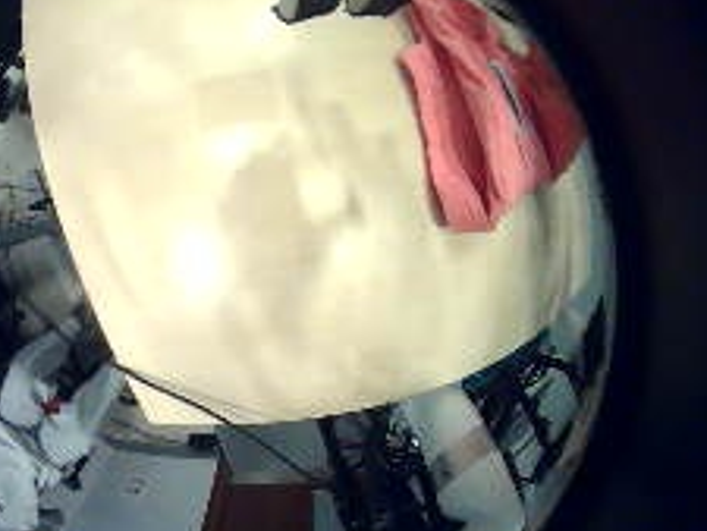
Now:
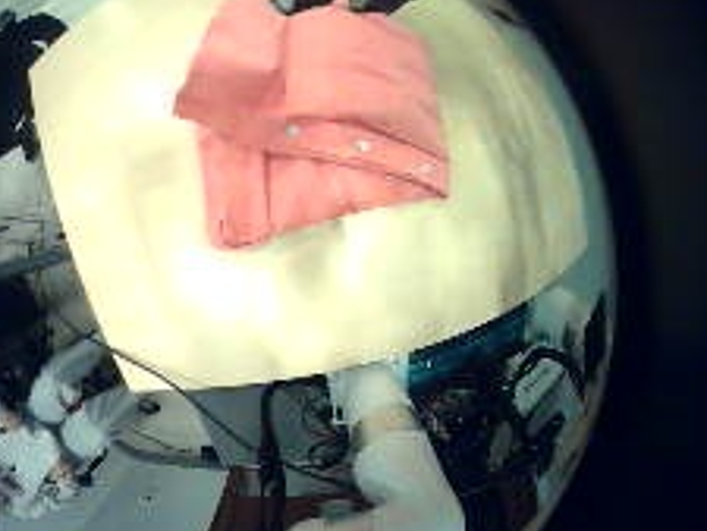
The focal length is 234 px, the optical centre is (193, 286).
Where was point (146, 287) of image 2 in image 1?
[193, 290]
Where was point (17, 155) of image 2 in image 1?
out of view
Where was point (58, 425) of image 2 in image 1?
[36, 428]
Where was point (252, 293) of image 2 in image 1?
[359, 309]
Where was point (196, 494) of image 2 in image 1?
[186, 485]
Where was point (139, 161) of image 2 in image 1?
[204, 86]
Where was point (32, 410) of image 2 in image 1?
[5, 411]
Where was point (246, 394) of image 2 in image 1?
hidden
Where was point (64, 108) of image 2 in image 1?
[72, 17]
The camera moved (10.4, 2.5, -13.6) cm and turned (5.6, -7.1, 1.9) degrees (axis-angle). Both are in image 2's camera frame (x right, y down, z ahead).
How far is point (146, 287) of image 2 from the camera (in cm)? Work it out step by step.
Same point in image 1: (193, 290)
Lens distortion: small
Without the rotation = (193, 290) rotated by (-5.6, 7.1, -1.9) degrees = (223, 313)
Disparity in x = 223 - 146 = 77 px
Pixels from centre = 223 - 193 = 30 px
Depth = (focal length * move right - pixels from centre * move ahead) / disparity = (234 * 10.4 - 30 * (-13.6)) / 77 = (2433.6 - (-408)) / 77 = 2841.6 / 77 = 36.9 cm
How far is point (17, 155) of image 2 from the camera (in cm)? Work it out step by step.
Same point in image 1: out of view, so can't triangulate
Estimated depth: about 142.0 cm
